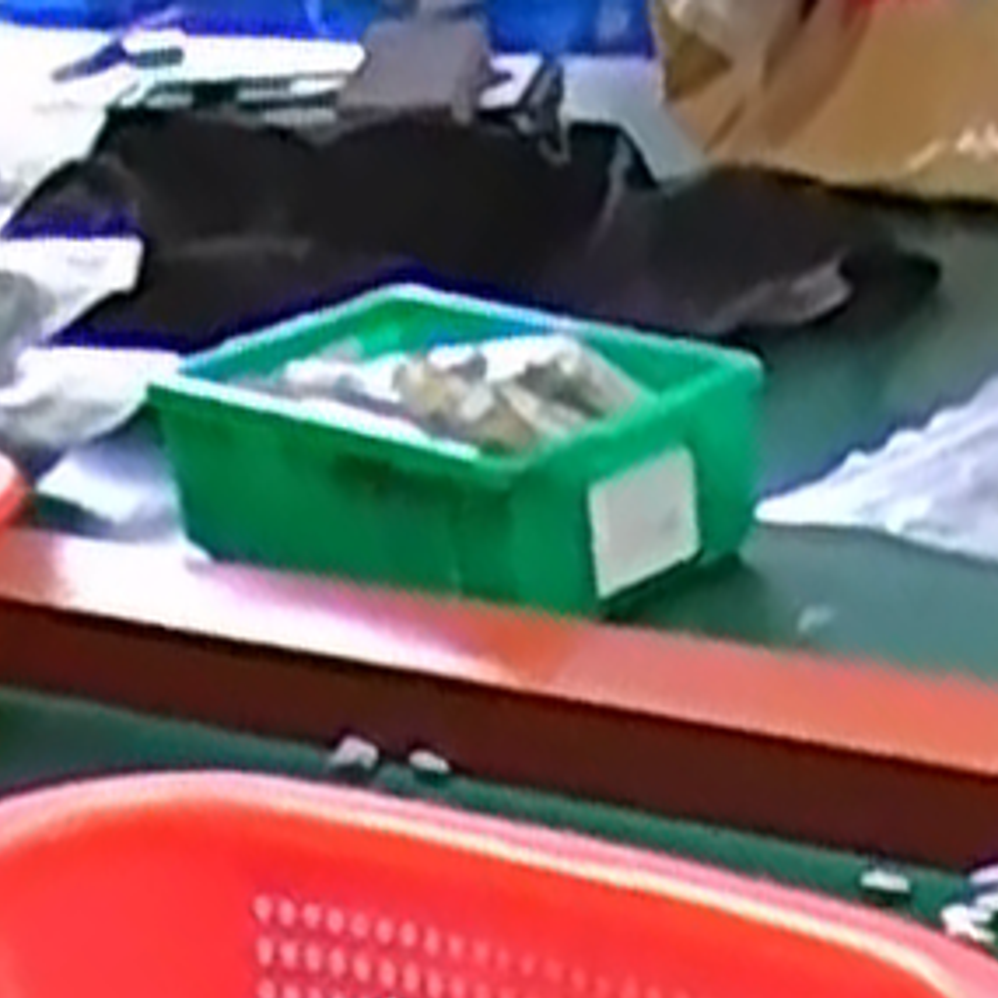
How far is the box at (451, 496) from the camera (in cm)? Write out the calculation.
Edges: (147, 395), (758, 493)
True size ~ 16.9 cm
Size in pixels = sqrt((758 - 147)**2 + (493 - 395)**2) = 619 px
Focal length ~ 2780 px
Depth = focal length * true size / size in pixels = 2780 * 16.9 / 619 = 75.9 cm
